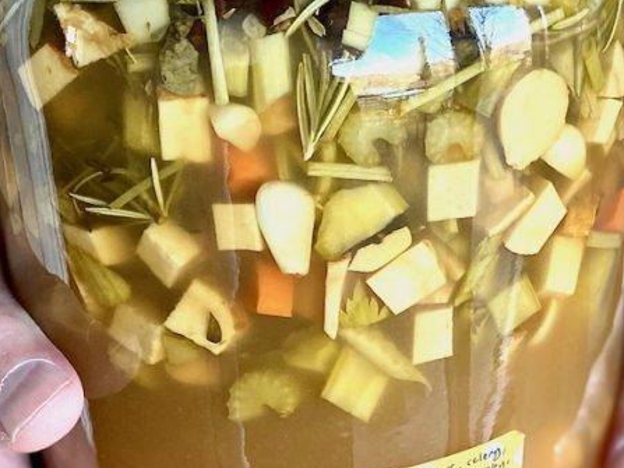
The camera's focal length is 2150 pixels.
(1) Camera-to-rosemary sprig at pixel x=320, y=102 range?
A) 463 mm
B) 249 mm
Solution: A)
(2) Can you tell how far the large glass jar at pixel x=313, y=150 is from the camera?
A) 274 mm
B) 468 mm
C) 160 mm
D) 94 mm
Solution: B)
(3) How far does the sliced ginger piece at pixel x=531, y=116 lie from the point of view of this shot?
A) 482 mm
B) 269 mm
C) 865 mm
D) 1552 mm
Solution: A)
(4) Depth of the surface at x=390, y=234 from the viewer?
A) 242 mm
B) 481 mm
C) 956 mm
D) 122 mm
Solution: B)
